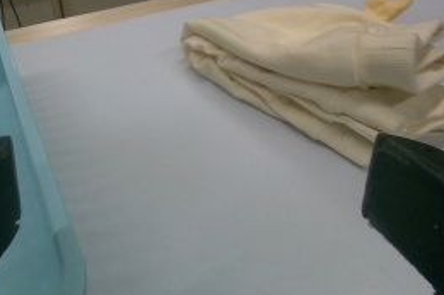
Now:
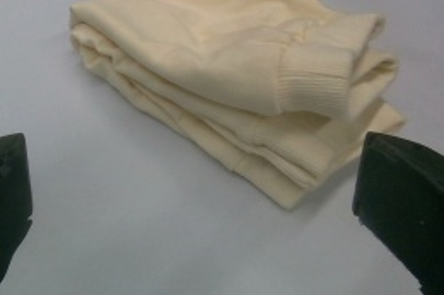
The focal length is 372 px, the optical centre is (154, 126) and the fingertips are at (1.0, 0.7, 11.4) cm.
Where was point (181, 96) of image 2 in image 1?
[274, 79]
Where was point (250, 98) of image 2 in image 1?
[333, 70]
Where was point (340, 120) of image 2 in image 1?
[409, 88]
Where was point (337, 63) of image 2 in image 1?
[404, 41]
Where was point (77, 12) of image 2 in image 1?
[191, 25]
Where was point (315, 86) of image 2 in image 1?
[386, 56]
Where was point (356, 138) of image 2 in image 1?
[425, 116]
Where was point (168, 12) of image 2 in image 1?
[261, 29]
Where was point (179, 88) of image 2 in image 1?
[273, 72]
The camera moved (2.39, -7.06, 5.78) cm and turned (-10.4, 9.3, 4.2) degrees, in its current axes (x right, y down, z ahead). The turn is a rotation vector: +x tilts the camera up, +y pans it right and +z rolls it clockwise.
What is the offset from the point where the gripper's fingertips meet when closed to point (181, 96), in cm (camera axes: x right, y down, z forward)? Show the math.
In image 1: (274, 79)
Lens distortion: small
Corrected for the turn = (274, 79) rotated by (10.4, -9.3, -4.2) degrees = (207, 4)
Disparity in y = 4 - 96 = -92 px
Pixels from centre = 4 - 126 = -122 px
Depth = (focal length * move down - pixels from centre * move ahead) / disparity = (372 * (-7.06) - (-122) * 5.78) / (-92) = (-2626.32 - (-705.16)) / (-92) = -1921.16 / (-92) = 20.9 cm
Right of the camera = (x - centre x) * depth / focal length = (181 - 154) * 20.9 / 372 = 1.5 cm
Down from the camera = (y - centre y) * depth / focal length = (96 - 126) * 20.9 / 372 = -1.7 cm
Offset = (right, down, depth) - fingertips = (1.5, -1.7, 20.9) - (1.0, 0.7, 11.4) = (0.5, -2.4, 9.5) cm
Would the fingertips close on that exact spot? no
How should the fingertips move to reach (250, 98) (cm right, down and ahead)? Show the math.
In image 1: (333, 70)
Lens distortion: small
Corrected for the turn = (333, 70) rotated by (10.4, -9.3, -4.2) degrees = (263, -7)
Disparity in y = -7 - 98 = -105 px
Pixels from centre = -7 - 126 = -133 px
Depth = (focal length * move down - pixels from centre * move ahead) / disparity = (372 * (-7.06) - (-133) * 5.78) / (-105) = (-2626.32 - (-768.74)) / (-105) = -1857.58 / (-105) = 17.7 cm
Right of the camera = (x - centre x) * depth / focal length = (250 - 154) * 17.7 / 372 = 4.6 cm
Down from the camera = (y - centre y) * depth / focal length = (98 - 126) * 17.7 / 372 = -1.3 cm
Offset = (right, down, depth) - fingertips = (4.6, -1.3, 17.7) - (1.0, 0.7, 11.4) = (3.6, -2.0, 6.3) cm
Would the fingertips close on that exact spot? no
